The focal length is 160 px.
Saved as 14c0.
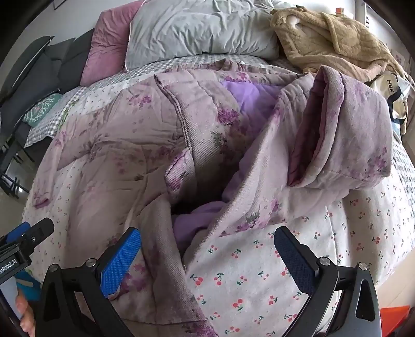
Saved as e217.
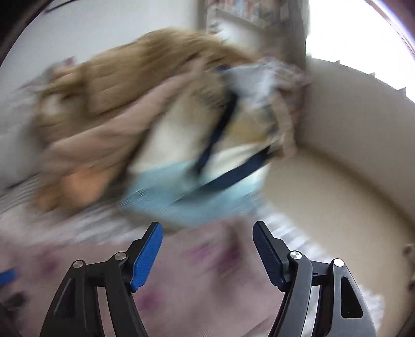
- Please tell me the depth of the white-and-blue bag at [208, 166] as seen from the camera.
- 260mm
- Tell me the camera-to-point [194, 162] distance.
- 259mm
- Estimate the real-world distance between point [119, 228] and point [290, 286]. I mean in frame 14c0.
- 241mm
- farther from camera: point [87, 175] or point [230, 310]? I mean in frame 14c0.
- Point [87, 175]
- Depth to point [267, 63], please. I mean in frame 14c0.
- 599mm
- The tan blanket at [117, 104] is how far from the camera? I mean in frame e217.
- 309mm
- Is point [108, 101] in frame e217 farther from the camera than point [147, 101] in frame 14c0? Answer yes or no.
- No
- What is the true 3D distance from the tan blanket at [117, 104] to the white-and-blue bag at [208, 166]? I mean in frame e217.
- 276mm
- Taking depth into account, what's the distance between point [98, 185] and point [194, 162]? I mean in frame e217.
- 181mm
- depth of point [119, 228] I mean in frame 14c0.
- 199mm
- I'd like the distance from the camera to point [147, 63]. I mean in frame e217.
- 298mm
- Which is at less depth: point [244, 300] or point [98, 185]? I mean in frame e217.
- Point [244, 300]
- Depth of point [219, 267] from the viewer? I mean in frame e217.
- 195mm
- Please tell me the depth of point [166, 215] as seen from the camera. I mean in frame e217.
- 205mm
